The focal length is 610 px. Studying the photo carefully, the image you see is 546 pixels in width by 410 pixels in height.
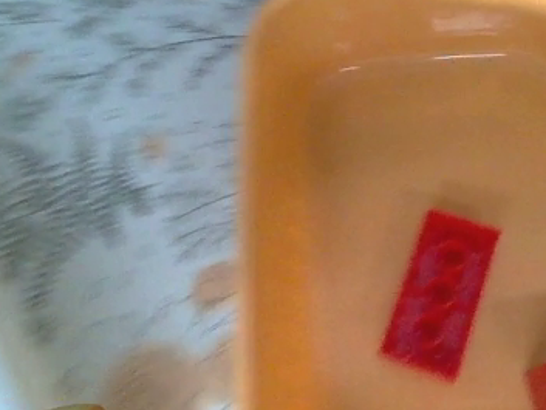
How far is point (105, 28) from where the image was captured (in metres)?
0.348

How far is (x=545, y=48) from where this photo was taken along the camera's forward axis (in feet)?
0.902

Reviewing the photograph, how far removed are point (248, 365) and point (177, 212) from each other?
117mm

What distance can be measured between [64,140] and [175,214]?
0.247 ft

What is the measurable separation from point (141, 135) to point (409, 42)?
0.142 meters

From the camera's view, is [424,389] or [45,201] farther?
[45,201]

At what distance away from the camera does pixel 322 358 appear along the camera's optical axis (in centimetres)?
25.5

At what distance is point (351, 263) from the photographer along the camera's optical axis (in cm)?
26.8

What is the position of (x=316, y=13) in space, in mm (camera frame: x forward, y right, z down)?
(265, 19, -84)

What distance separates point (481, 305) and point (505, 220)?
0.041 m

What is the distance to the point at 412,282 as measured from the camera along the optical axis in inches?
9.39

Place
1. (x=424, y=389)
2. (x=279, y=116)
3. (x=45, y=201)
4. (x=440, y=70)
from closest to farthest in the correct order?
(x=424, y=389)
(x=279, y=116)
(x=440, y=70)
(x=45, y=201)

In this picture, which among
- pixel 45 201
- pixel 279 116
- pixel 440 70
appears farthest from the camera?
pixel 45 201

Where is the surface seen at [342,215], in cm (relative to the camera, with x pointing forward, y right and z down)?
(27.6, 3.2, 0.5)

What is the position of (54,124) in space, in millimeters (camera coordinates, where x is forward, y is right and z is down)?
(330, -111, -42)

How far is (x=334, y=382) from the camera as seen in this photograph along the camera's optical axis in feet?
0.822

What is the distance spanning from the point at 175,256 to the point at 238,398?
107 millimetres

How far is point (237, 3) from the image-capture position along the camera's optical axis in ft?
1.112

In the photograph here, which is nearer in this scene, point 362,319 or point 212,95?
point 362,319

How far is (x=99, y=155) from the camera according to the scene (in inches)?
12.53

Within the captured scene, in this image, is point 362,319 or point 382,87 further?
point 382,87

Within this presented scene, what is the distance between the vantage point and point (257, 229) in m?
0.222
